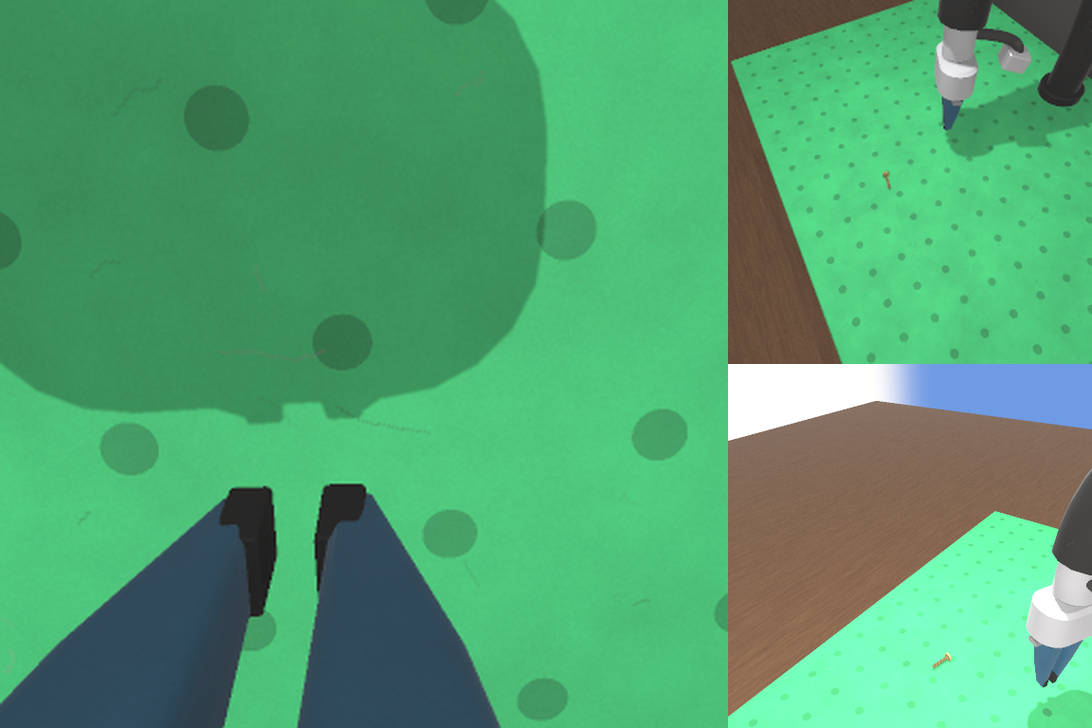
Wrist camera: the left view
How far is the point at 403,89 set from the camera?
162 millimetres

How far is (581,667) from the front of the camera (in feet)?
0.680

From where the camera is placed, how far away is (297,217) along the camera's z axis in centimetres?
17.0

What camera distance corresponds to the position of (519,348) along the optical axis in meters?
0.180

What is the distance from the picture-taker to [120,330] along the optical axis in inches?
6.99

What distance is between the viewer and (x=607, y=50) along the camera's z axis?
16.0 cm

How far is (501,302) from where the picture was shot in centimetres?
17.7
